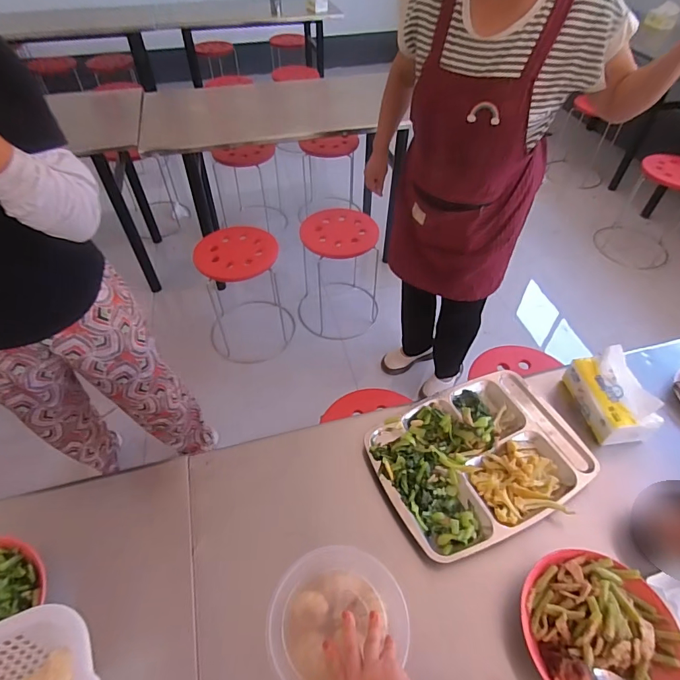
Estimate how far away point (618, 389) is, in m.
0.72
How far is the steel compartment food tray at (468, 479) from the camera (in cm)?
71.7
